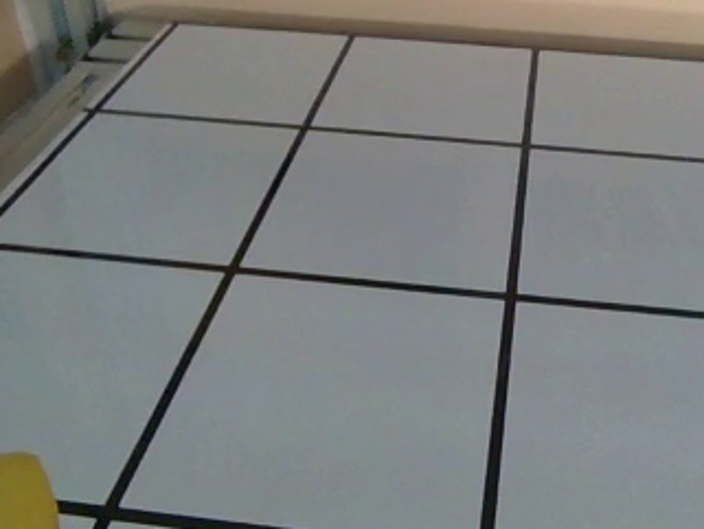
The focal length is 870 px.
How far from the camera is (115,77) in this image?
17.37 inches

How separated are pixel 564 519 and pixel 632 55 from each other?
0.319 meters

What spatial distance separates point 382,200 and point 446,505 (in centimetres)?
14.3

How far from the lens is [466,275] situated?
30.9 centimetres

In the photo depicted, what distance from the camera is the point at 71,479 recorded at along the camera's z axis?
0.253 meters

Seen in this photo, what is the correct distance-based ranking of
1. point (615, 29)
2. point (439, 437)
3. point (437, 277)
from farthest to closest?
point (615, 29) > point (437, 277) > point (439, 437)

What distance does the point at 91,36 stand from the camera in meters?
0.525

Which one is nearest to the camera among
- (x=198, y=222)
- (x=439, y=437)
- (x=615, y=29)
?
(x=439, y=437)

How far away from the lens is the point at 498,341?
0.929 feet

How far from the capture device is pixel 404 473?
0.246 m

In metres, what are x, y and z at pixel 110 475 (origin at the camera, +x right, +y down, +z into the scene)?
(-0.065, 0.057, 0.254)

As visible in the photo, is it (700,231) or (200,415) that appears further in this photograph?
(700,231)

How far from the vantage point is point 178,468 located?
254mm

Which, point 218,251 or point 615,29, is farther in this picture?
point 615,29

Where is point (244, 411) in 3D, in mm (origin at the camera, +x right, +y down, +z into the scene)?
(-31, 43, 268)

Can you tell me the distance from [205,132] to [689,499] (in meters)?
0.257

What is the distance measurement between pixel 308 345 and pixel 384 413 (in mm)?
38

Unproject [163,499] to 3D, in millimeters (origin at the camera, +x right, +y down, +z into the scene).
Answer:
(-49, 62, 246)

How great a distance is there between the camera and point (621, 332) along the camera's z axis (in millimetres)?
283

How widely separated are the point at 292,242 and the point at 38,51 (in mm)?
272

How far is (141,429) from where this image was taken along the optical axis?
0.870 ft

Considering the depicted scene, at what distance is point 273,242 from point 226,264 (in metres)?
0.020

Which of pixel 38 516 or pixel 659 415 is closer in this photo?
pixel 38 516
